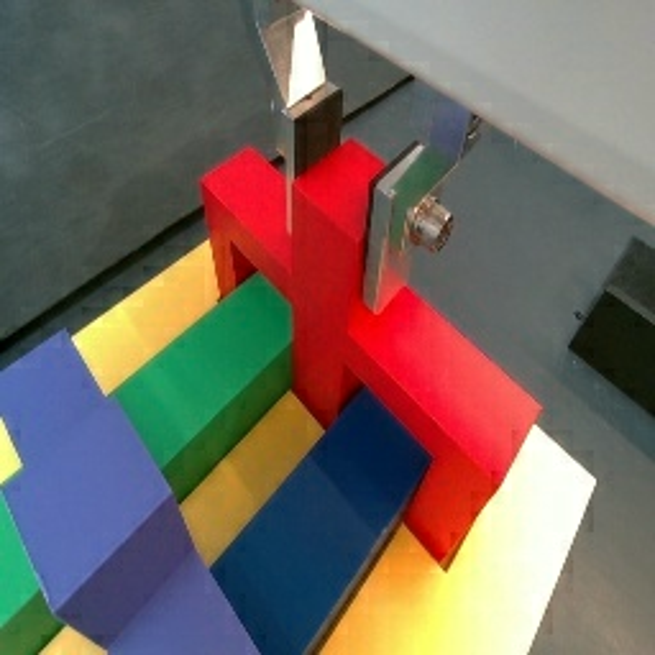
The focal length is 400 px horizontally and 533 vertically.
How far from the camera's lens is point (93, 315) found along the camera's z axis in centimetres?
28.9

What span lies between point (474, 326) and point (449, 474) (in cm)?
18.9

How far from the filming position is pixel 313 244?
0.140m

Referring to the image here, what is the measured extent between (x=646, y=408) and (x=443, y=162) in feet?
0.888

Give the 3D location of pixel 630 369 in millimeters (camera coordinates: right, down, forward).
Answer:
(215, 20, 275)

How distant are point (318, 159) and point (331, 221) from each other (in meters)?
0.022

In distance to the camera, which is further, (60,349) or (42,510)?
(60,349)

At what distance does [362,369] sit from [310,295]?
0.029 meters

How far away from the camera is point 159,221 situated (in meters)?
0.323

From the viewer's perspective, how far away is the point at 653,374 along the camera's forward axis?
266 millimetres

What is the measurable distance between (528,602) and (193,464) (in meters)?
0.145

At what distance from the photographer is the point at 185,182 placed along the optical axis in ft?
1.098

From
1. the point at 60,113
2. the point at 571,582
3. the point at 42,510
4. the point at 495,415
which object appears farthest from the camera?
the point at 60,113

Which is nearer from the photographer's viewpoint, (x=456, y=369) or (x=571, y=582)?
(x=456, y=369)

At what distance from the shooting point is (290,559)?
14.0 cm

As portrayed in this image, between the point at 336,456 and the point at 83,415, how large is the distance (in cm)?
9.5

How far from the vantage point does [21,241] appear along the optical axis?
270mm

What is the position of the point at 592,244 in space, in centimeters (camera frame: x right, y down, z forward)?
(25.1, -5.9, 36.6)

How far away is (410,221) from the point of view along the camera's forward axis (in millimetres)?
113

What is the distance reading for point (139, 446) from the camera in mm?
108

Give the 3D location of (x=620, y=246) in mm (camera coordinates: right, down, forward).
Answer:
(277, -58, 366)

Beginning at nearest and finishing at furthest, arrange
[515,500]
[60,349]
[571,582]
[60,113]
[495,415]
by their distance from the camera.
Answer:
[495,415] < [60,349] < [515,500] < [571,582] < [60,113]

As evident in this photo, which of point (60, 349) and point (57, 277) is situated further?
point (57, 277)
